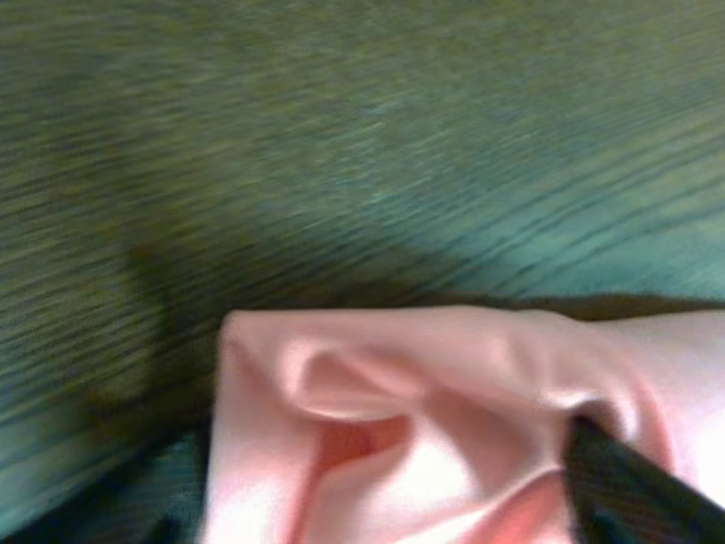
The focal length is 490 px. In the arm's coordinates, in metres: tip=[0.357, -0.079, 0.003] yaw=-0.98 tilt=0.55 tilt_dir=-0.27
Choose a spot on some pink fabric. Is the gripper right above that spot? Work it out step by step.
Pink fabric: at (393, 414)
Going straight down, the gripper lands at: (367, 432)
Offset right in the image ≈ 0.006 m
Offset up in the image ≈ 0.003 m
Image right, in the arm's axes = (cos(yaw), sin(yaw)) = (cos(-0.98), sin(-0.98)) = (0.557, -0.830)
Image up, in the arm's axes = (-sin(yaw), cos(yaw)) = (0.830, 0.557)
Move = offset right × image right + offset up × image up = 0.006 × (0.557, -0.830) + 0.003 × (0.830, 0.557) = (0.006, -0.003) m
New position = tip + move = (0.357, -0.079) + (0.006, -0.003) = (0.363, -0.082) m
Length of the move = √(0.006² + (-0.003)²) = 0.007 m
Lined up (within 0.02 m)? 0.007 < 0.02, so yes
